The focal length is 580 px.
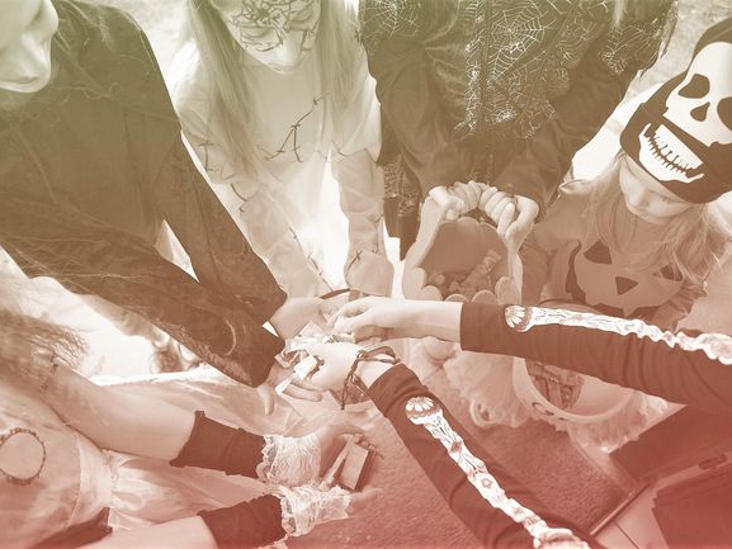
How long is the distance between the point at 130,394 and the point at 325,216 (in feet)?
1.68

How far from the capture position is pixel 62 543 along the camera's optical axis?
99 cm

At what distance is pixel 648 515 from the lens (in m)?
1.58

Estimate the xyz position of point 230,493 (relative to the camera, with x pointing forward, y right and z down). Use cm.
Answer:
(117, -28, 45)

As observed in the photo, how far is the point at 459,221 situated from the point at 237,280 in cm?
49

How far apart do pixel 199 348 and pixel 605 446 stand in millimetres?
1091

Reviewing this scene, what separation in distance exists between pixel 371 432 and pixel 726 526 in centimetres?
82

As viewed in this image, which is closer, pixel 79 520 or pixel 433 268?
pixel 79 520

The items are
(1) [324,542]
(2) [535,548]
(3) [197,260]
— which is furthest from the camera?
(1) [324,542]

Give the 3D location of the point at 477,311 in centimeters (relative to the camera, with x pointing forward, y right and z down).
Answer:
(107, 20, 7)

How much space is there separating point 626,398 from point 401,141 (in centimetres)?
81

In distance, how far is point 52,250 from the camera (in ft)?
3.15

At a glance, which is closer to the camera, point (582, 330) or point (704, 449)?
point (582, 330)

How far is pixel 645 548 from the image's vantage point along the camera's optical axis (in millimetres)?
1535

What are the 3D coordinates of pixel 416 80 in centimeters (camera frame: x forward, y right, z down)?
(113, 10, -38)

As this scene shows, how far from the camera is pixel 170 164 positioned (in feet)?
3.29

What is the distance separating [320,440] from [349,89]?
2.34 ft

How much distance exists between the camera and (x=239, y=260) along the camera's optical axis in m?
1.13

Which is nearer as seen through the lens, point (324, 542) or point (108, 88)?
point (108, 88)

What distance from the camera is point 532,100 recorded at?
3.86 ft

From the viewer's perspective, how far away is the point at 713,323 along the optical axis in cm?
128

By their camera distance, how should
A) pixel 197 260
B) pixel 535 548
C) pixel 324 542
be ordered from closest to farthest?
pixel 535 548, pixel 197 260, pixel 324 542

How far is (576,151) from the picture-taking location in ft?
4.06
